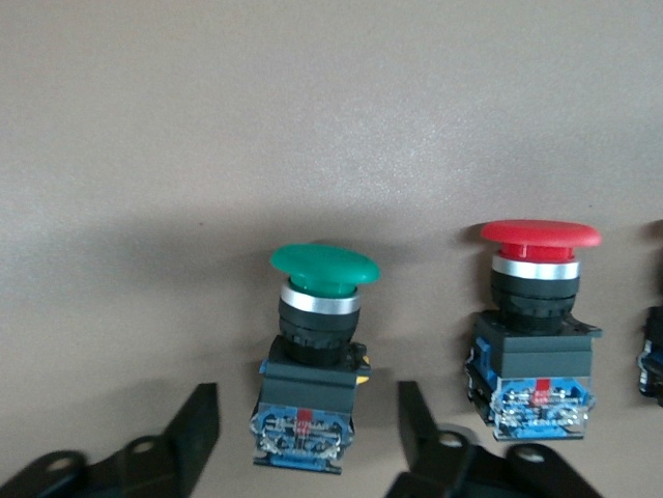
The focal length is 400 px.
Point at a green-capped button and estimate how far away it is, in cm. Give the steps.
Position in the image: (323, 270)
Edges: (274, 266), (378, 276)
Size in pixels = √((378 - 274)² + (276 - 266)²) = 104 px
Actual size ≈ 3.5 cm
Depth = focal length × actual size / size in pixels = 400 × 3.5 / 104 = 13.5 cm
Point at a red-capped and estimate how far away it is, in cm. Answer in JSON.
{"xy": [535, 241], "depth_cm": 13.0}
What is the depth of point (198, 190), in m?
0.155
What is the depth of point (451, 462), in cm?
10.1
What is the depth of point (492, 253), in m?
0.161
